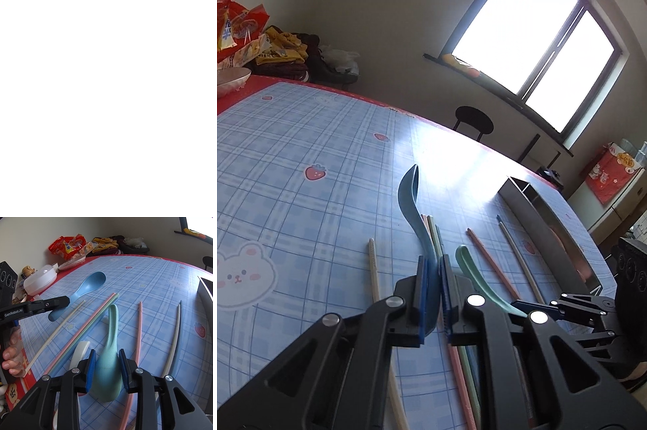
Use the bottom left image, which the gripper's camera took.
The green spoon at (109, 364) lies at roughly 4 in from the camera.
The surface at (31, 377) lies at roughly 5 in from the camera.
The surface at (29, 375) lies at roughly 5 in from the camera.
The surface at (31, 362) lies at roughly 6 in from the camera.
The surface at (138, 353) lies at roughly 5 in from the camera.
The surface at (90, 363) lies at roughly 4 in from the camera.
